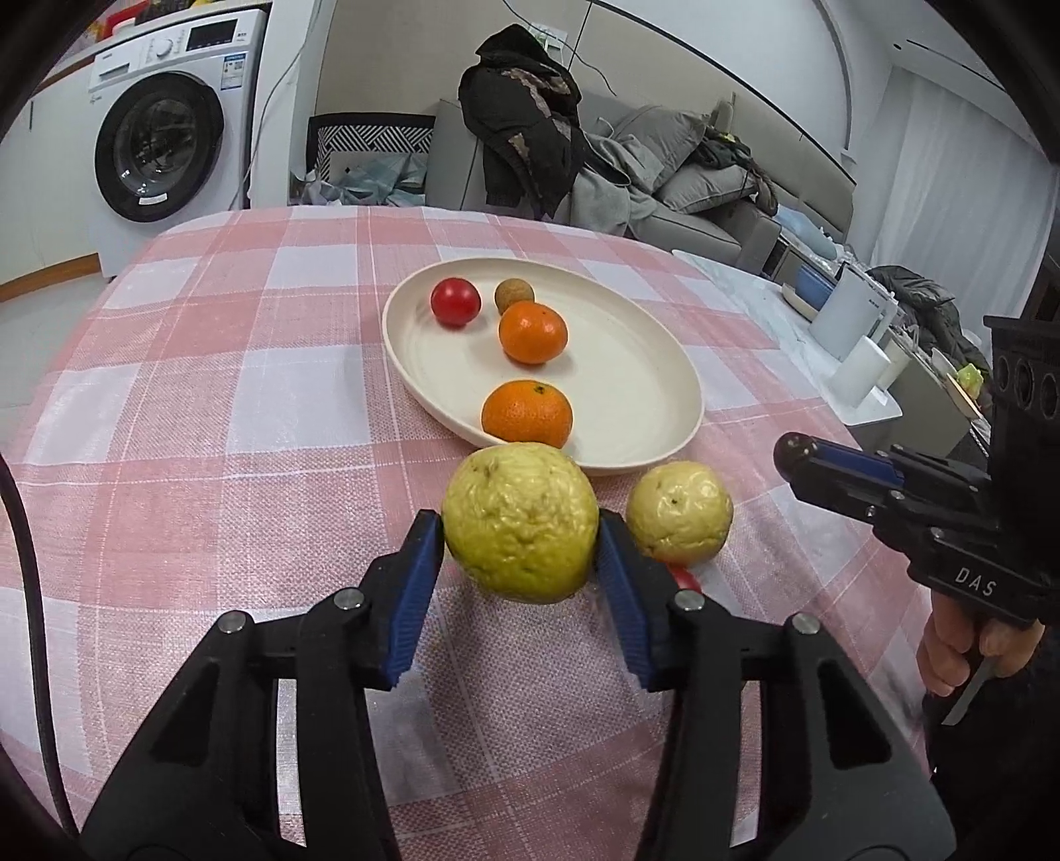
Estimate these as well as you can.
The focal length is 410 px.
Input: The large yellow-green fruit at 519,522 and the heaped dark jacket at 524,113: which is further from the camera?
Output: The heaped dark jacket.
